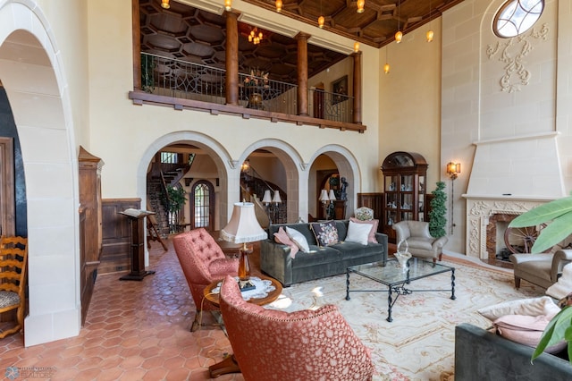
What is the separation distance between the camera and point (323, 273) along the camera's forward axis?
15.4ft

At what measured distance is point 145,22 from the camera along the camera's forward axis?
23.1 feet

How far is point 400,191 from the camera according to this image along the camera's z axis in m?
7.03

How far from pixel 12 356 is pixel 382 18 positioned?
8.77 meters

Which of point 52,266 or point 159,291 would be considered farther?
point 159,291

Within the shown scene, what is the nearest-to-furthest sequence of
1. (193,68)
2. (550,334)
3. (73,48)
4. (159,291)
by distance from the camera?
1. (550,334)
2. (73,48)
3. (159,291)
4. (193,68)

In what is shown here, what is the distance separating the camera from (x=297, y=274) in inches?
175

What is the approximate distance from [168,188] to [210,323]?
7.18 metres

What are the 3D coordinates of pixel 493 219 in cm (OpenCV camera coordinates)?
(427, 60, 570)

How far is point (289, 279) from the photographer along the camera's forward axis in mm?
4324

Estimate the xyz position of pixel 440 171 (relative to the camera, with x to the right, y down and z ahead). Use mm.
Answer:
(3730, -465, 6703)

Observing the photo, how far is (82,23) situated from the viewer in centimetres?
439

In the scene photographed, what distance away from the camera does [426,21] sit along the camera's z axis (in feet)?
22.7

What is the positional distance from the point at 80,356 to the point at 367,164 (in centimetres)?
747

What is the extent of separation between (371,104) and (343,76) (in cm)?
143

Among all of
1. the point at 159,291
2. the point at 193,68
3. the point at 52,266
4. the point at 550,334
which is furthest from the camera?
the point at 193,68

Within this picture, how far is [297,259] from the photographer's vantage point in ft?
14.5

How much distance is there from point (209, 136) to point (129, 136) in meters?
1.52

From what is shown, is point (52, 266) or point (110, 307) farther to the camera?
point (110, 307)

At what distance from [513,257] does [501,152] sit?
2295 mm

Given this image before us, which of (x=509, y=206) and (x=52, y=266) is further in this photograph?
(x=509, y=206)

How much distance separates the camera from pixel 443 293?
160 inches

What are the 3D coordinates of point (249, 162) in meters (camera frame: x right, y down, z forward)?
(-1.66, -1.29, 12.68)
